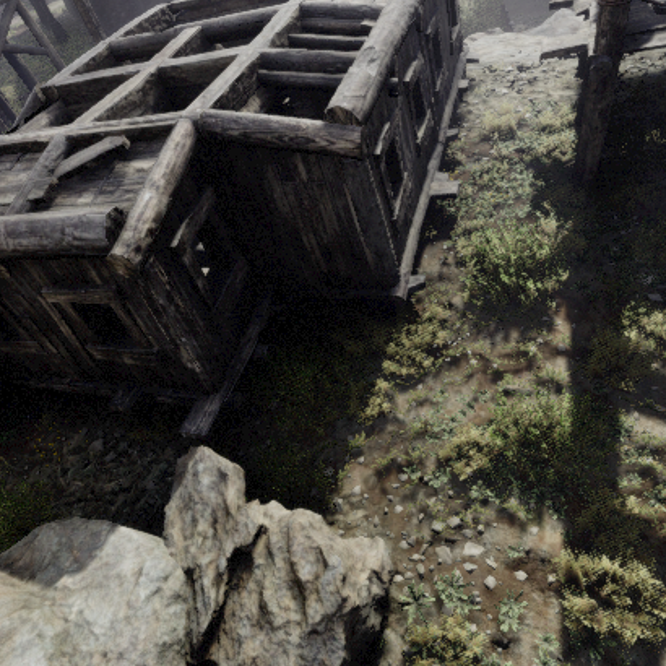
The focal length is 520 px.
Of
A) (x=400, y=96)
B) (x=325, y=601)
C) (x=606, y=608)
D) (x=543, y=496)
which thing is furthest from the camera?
(x=400, y=96)

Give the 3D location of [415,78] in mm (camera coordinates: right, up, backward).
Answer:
(1459, 4527, -9297)

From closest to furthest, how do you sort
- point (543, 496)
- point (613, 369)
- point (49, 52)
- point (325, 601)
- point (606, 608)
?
1. point (325, 601)
2. point (606, 608)
3. point (543, 496)
4. point (613, 369)
5. point (49, 52)

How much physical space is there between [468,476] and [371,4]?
8.65m

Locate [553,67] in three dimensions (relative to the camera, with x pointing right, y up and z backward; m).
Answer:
(5.77, 6.97, -13.70)

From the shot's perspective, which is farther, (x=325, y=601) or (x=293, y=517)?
(x=293, y=517)

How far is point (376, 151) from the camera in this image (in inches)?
296

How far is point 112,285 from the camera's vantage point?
22.1 feet

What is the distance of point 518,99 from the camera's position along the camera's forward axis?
1293cm

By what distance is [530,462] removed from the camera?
656 cm

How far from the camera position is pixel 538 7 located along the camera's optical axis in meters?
27.7

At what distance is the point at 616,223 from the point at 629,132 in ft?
10.2

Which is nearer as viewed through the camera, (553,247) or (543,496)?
(543,496)

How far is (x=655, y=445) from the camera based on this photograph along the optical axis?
6320 mm

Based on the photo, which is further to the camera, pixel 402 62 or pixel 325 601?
pixel 402 62

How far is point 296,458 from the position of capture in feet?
22.8

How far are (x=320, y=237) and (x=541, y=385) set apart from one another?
155 inches

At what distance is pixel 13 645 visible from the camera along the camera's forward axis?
197 inches

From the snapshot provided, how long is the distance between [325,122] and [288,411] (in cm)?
408

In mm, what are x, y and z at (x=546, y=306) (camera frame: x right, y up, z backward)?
(3336, 415, -8129)

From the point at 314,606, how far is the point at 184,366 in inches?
158

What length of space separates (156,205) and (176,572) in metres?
4.34

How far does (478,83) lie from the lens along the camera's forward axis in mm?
14086
